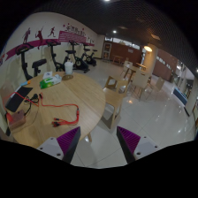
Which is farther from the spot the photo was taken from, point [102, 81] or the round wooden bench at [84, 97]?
Point [102, 81].
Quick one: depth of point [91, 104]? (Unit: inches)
~18.0 inches.
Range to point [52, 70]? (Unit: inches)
~92.9 inches.
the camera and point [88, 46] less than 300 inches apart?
Yes.
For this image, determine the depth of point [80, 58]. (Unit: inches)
~116.3 inches.
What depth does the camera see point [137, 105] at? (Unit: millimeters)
~1930 millimeters.
